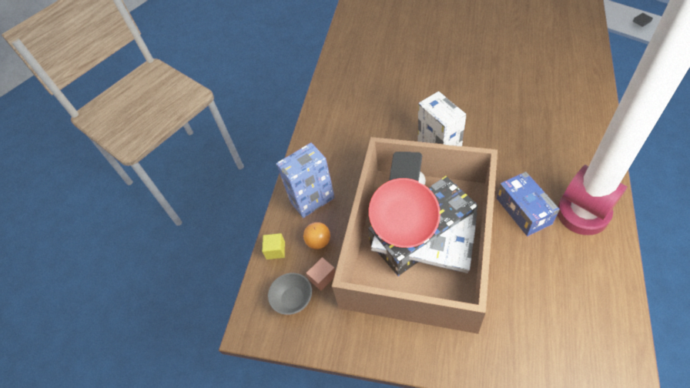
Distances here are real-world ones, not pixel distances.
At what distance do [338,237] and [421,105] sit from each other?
0.376 metres

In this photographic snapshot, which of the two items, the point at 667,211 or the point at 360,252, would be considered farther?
the point at 667,211

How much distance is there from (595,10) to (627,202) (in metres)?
0.740

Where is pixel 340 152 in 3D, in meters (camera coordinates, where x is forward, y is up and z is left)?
(1.331, 0.115, 0.012)

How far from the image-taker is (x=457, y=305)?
0.926 meters

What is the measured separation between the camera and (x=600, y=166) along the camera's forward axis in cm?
96.1

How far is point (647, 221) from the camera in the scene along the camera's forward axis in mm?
1895

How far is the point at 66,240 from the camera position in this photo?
215.5 centimetres

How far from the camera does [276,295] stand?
1098 millimetres

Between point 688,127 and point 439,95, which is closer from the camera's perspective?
point 439,95

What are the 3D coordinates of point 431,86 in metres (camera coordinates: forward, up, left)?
(1.435, 0.318, -0.256)

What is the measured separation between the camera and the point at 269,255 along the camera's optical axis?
1.148 metres

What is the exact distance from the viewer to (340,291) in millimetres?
988

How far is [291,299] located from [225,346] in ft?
0.564

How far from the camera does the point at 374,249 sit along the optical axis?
42.31 inches

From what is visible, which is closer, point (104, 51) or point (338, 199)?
point (338, 199)

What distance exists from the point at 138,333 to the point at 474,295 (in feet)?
4.543
